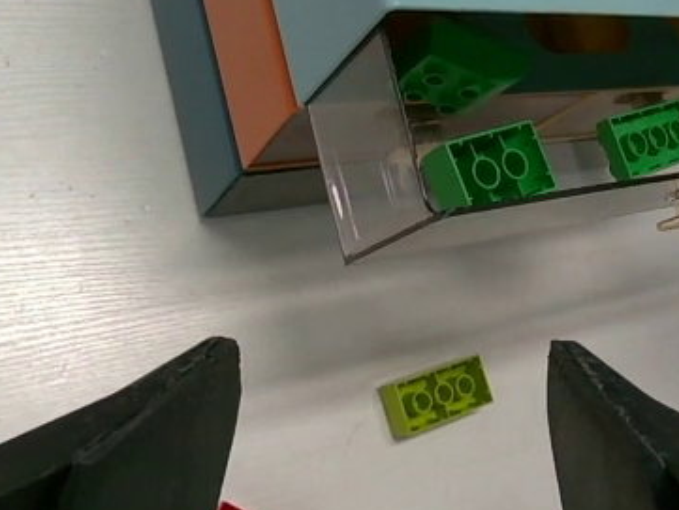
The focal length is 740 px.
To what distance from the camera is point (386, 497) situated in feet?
1.417

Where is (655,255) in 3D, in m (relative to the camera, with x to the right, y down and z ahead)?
(0.253, 0.000, 0.570)

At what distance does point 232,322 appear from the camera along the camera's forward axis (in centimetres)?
42.4

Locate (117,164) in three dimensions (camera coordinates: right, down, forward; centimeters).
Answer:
(-12.1, -4.9, 42.1)

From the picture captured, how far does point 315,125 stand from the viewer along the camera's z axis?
28.6 cm

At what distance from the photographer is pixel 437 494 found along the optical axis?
445 millimetres

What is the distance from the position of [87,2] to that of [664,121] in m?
0.326

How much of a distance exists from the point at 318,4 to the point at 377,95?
4.7 cm

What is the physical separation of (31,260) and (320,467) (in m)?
0.190

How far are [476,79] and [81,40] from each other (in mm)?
247

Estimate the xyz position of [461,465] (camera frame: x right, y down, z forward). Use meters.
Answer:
(0.077, 0.132, 0.456)

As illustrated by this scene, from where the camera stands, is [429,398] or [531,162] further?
[429,398]

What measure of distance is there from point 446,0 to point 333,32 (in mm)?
42

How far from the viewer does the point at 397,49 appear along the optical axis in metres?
0.294

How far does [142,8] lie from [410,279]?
229 mm

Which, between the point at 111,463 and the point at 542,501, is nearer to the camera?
the point at 111,463

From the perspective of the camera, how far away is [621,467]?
8.9cm

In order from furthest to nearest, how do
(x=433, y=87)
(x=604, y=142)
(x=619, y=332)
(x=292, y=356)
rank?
1. (x=619, y=332)
2. (x=292, y=356)
3. (x=604, y=142)
4. (x=433, y=87)

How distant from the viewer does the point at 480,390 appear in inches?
18.04

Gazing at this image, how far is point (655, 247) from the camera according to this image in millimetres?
572

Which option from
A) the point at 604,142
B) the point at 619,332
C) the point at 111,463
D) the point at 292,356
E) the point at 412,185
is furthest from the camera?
the point at 619,332

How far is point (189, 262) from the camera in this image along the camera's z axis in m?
0.422
